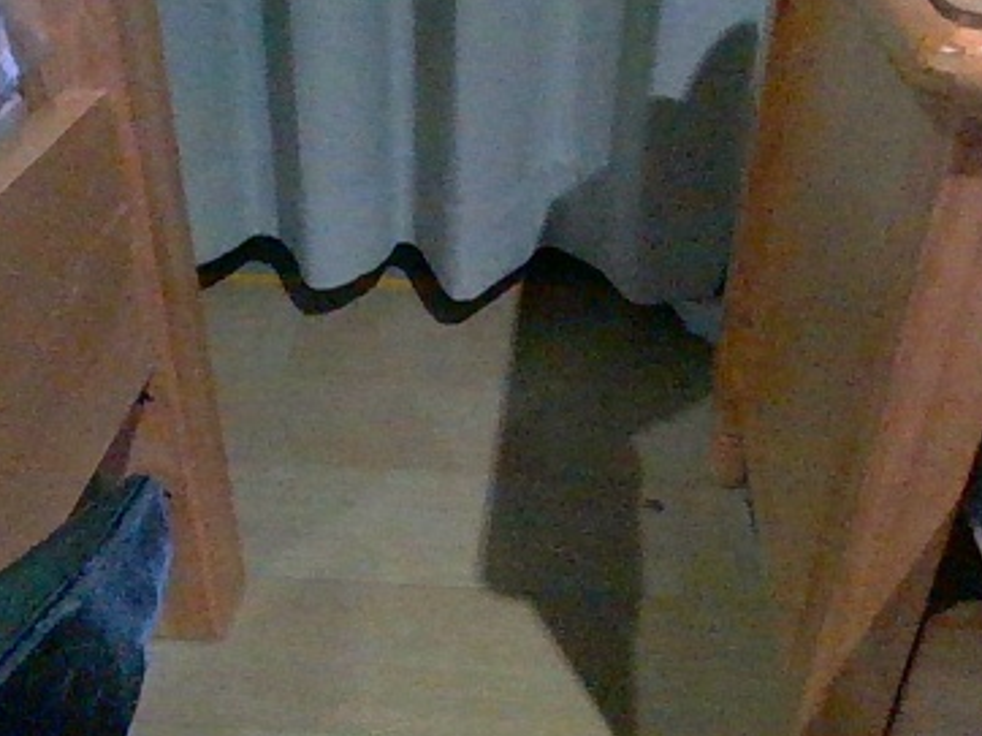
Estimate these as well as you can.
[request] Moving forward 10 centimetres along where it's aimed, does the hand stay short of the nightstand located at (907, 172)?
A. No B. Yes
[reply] B. Yes
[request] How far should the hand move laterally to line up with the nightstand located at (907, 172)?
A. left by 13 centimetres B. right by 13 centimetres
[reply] B. right by 13 centimetres
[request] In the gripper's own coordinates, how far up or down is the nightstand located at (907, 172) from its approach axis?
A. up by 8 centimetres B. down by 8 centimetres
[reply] B. down by 8 centimetres
